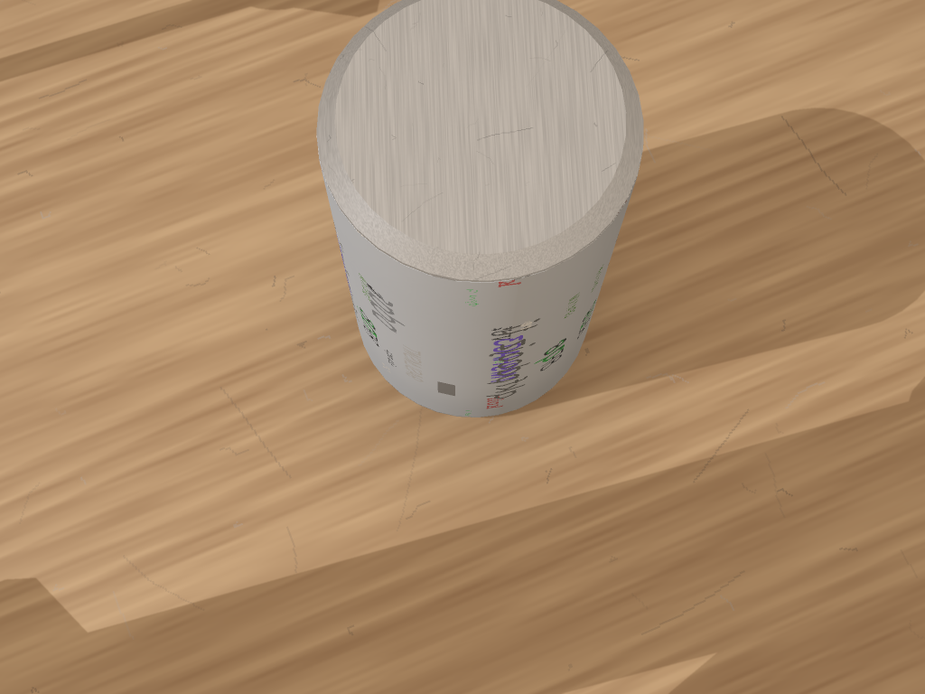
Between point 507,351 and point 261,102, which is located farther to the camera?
point 261,102

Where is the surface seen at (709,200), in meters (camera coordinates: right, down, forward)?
(0.073, -0.043, 0.389)

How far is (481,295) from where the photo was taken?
0.265 m

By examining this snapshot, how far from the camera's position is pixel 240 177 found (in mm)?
390

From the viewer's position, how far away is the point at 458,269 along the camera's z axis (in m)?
0.255

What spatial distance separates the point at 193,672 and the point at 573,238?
0.170 m

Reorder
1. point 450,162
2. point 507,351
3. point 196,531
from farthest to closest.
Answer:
point 196,531, point 507,351, point 450,162

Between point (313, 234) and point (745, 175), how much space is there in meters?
0.129

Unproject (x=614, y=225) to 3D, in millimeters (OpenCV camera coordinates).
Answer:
(31, -25, 268)

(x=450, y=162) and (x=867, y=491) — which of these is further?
(x=867, y=491)

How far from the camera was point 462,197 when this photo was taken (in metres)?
0.257

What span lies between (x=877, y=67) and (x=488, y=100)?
18.8 centimetres

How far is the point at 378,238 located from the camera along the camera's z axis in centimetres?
25.7

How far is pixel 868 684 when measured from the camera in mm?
350

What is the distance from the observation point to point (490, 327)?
28.6 cm

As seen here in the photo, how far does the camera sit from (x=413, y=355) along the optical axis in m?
0.319
